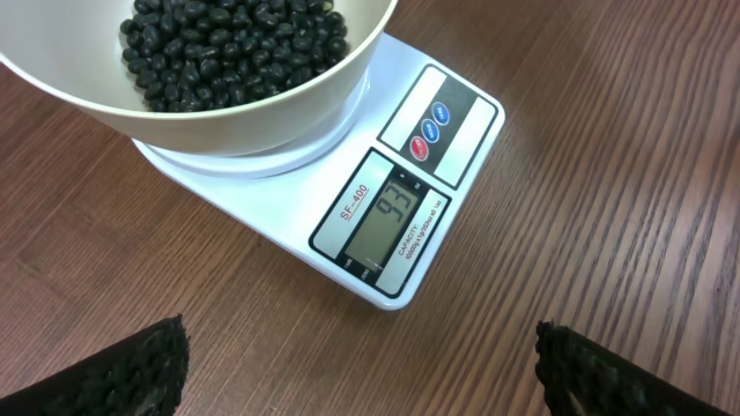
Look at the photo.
Operator: Is the display seen at 376,236 on the gripper's line, within 2 cm?
Robot: No
Operator: How much should the hand move in the plane normal to the approach direction to point right at the bowl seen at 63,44, in cm? Reply in plain English.
Robot: 14.1 cm to the left and 6.5 cm up, then it's aligned.
Operator: For alignment with the scale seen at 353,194, what lateral step should the arm take, in cm? Tell me briefly.
Robot: That's 1.0 cm to the left.
Operator: How much distance separates the camera from the display seen at 376,236, in cm? Tell me briefly.
Robot: Roughly 20.5 cm.
Operator: Still short of the scale after the jaws advance 5 cm straight ahead?
Robot: Yes
Operator: how far in front of the tool tip is the bowl, along the approach
Report lengths in cm. Tell me briefly.
Robot: I'd say 11.5 cm.
